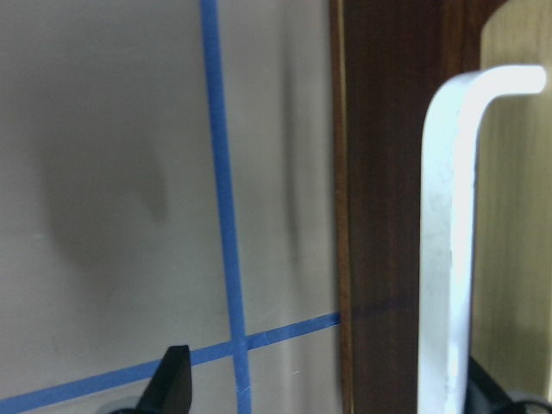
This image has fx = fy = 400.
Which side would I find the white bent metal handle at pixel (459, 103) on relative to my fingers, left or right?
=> right
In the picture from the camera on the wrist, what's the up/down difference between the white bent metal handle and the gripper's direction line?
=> 9.3 cm up
